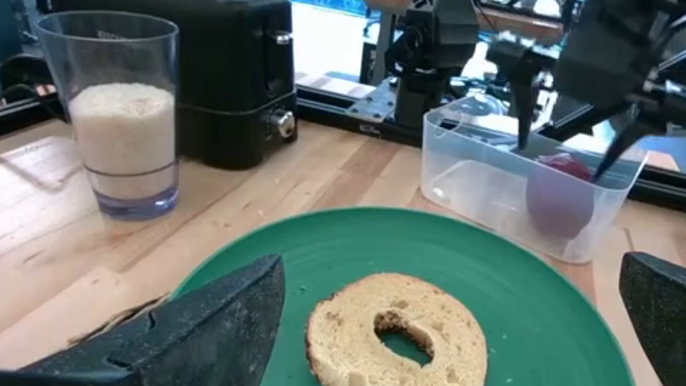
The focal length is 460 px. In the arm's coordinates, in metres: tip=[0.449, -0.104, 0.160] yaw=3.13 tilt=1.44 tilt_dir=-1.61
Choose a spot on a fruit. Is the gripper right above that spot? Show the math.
Fruit: at (565, 209)
Spot straight below the gripper: below the picture
Offset right in the picture ≈ 0.140 m
Offset up in the picture ≈ 0.256 m
Picture right, in the arm's axes = (cos(yaw), sin(yaw)) = (cos(3.13), sin(3.13)) = (-1.000, 0.012)
Picture up, in the arm's axes = (-sin(yaw), cos(yaw)) = (-0.012, -1.000)
Move = offset right × picture right + offset up × picture up = 0.140 × (-1.000, 0.012) + 0.256 × (-0.012, -1.000) = (-0.143, -0.254) m
Goal = tip + move = (0.449, -0.104) + (-0.143, -0.254) = (0.306, -0.358) m
Distance to move = √((-0.143)² + (-0.254)²) = 0.291 m
Lined up (within 0.02 m)? 0.291 ≥ 0.02, so no
